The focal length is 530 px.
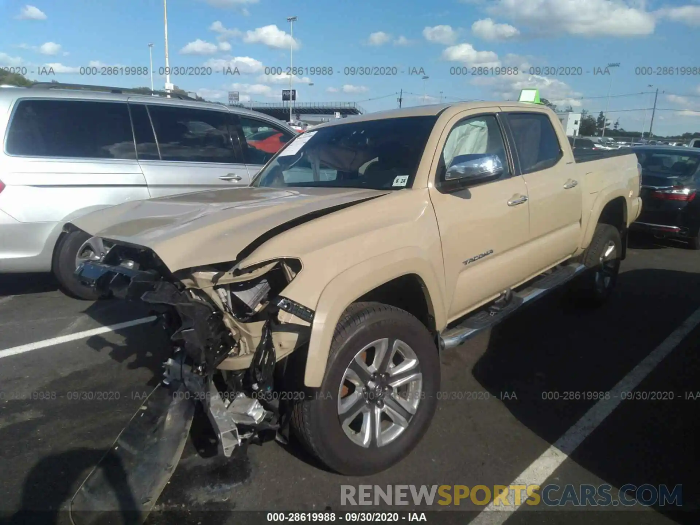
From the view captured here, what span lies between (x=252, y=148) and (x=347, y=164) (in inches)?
125

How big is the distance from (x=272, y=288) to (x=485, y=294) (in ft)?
5.64

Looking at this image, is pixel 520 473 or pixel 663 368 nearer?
pixel 520 473

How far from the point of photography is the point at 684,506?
267 centimetres

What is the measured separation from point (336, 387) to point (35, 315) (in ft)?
13.2

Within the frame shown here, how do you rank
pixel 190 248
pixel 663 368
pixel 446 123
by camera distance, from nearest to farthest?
pixel 190 248 → pixel 446 123 → pixel 663 368

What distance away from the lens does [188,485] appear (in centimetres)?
283

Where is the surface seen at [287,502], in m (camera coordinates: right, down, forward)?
(-0.32, 1.23, 2.71)

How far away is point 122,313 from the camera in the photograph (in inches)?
208

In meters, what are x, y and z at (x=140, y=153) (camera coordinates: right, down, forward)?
(-2.28, -1.18, 5.75)

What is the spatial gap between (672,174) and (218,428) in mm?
8811

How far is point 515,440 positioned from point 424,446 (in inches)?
22.6

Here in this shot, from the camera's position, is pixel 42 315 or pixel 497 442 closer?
pixel 497 442

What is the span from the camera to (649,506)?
2.67m

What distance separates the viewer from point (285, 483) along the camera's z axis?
2.84 meters

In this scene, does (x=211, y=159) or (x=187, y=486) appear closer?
(x=187, y=486)

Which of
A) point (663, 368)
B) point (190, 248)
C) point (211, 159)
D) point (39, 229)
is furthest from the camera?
point (211, 159)

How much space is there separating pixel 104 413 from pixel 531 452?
273 centimetres

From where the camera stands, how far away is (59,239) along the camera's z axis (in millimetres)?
5203

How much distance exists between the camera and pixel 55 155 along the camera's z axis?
5.23 meters

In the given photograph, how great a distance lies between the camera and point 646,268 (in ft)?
24.1

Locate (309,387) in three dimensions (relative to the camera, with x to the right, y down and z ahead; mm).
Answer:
(-188, 583, 2465)

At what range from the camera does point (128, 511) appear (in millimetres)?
2518
